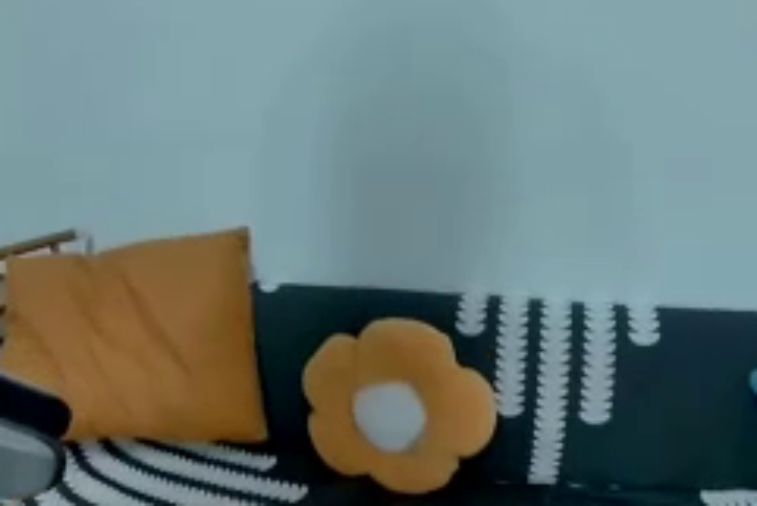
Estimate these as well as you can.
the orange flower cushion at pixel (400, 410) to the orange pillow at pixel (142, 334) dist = 0.475 m
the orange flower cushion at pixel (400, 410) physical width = 0.279 m
